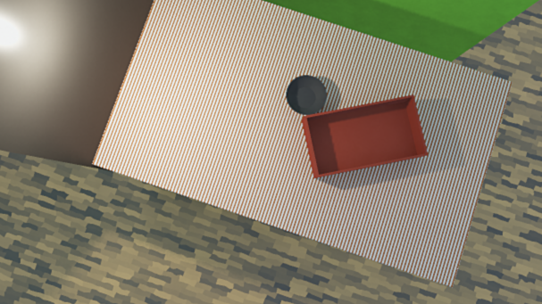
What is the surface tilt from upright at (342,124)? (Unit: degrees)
90 degrees.
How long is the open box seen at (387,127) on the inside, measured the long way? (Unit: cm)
29.6 centimetres.
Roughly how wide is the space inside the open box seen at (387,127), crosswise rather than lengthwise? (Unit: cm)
16.0 centimetres.
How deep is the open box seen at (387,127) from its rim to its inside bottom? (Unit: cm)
5.2 centimetres.
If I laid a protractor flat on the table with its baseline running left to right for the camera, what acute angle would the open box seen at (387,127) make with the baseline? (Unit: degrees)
11 degrees.
